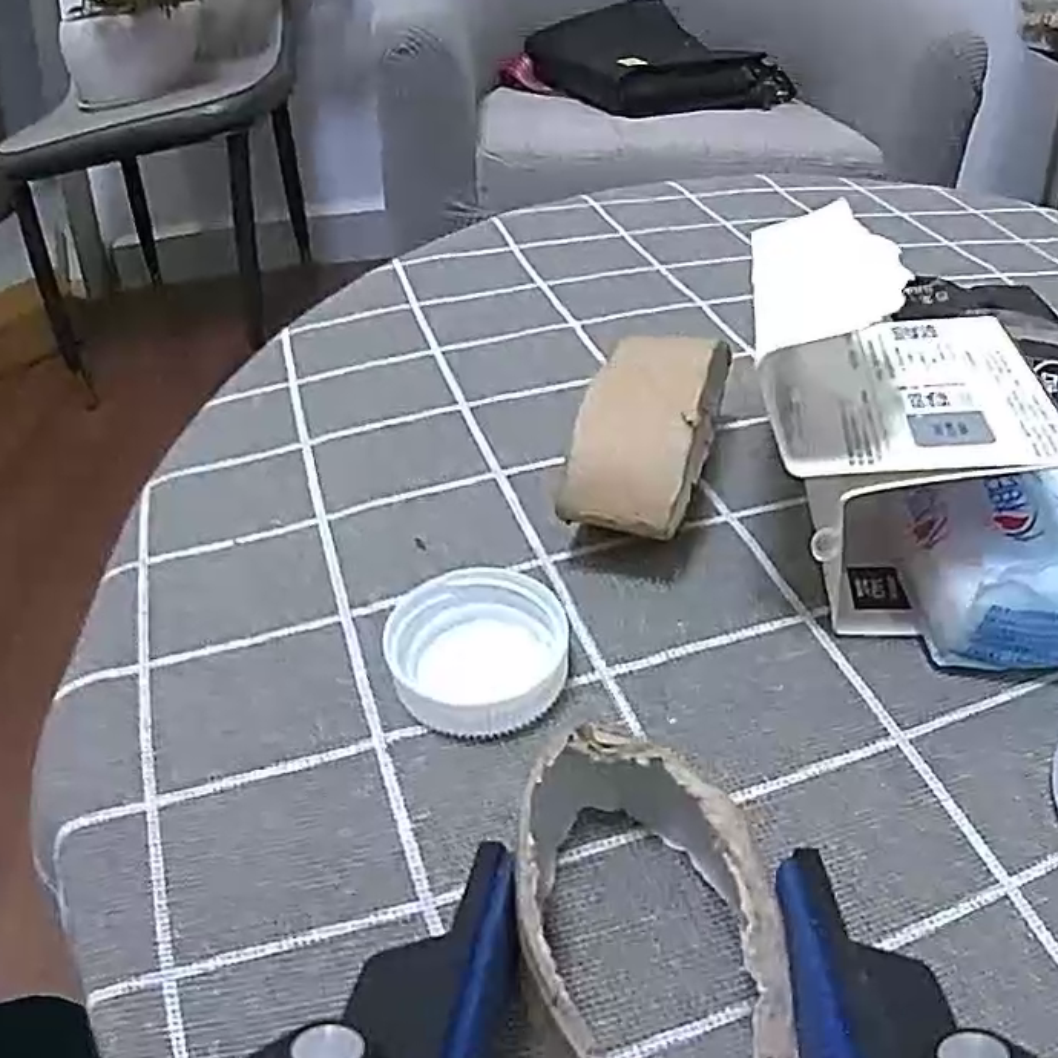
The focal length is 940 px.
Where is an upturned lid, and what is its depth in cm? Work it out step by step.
Pixel: (479, 652)
Edges: (382, 653), (571, 653)
Apparent size = 571 - 382 = 189 px
True size ≈ 3.2 cm
Distance = focal length * true size / apparent size = 940 * 3.2 / 189 = 15.9 cm
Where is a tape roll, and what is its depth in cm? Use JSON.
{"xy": [647, 442], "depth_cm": 17.1}
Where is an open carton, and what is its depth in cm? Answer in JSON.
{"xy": [908, 450], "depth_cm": 15.2}
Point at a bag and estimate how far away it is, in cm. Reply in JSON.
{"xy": [655, 59], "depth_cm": 108.9}
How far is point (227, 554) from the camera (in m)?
0.183
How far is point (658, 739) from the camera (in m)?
0.154
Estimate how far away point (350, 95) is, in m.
1.379
